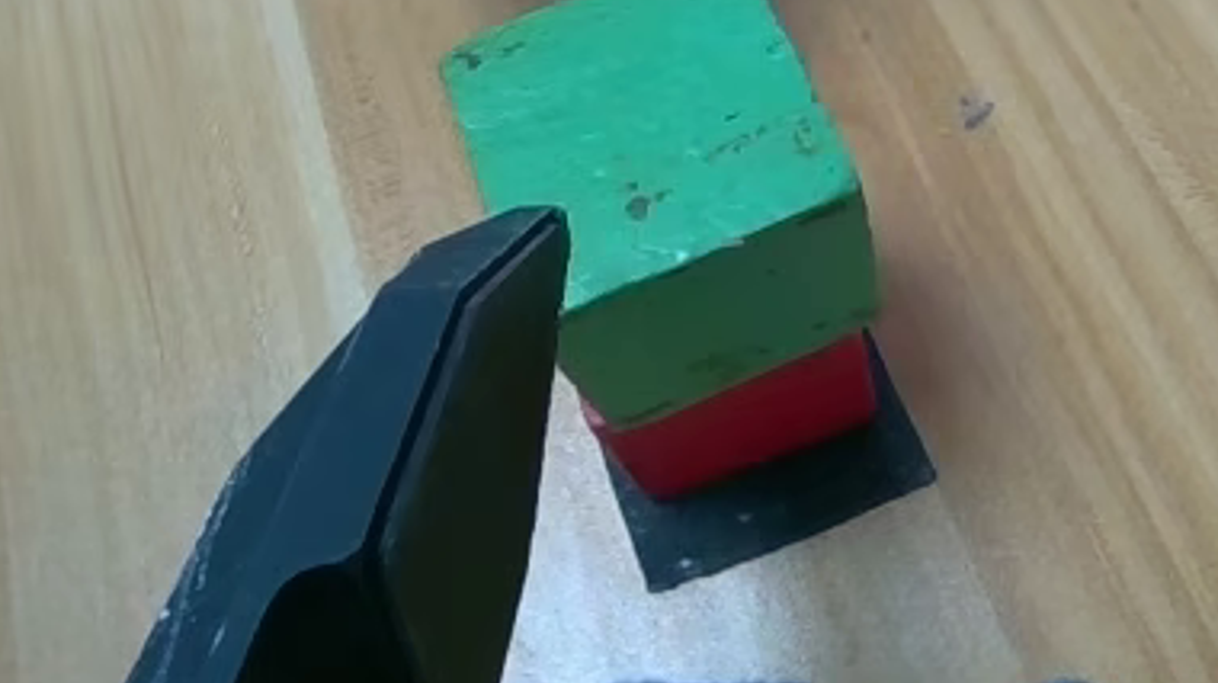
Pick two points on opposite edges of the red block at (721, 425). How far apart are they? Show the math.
True size ≈ 4.3 cm
Endpoints: (611, 454), (872, 386)
Size in pixels = √((872 − 611)² + (454 − 386)²) = 270 px
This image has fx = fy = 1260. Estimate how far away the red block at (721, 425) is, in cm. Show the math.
Distance from the camera = focal length × true size / size in pixels = 1260 × 4.3 / 270 = 20.1 cm
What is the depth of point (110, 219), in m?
0.255
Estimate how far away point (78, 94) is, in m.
0.272
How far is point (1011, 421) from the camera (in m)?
0.210
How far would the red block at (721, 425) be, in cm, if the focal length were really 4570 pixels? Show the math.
Distance from the camera = focal length × true size / size in pixels = 4570 × 4.3 / 270 = 72.8 cm
